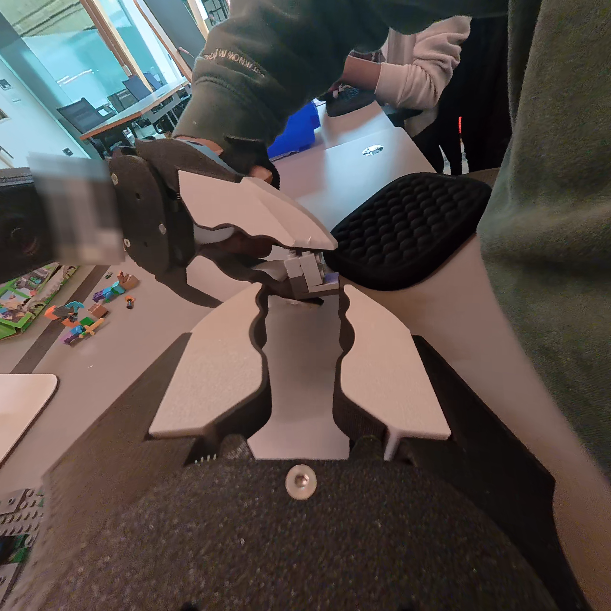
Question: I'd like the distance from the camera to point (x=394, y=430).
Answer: 6.2 cm.

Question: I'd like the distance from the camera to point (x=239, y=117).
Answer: 20.7 cm.

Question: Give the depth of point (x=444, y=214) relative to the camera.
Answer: 25.8 cm.

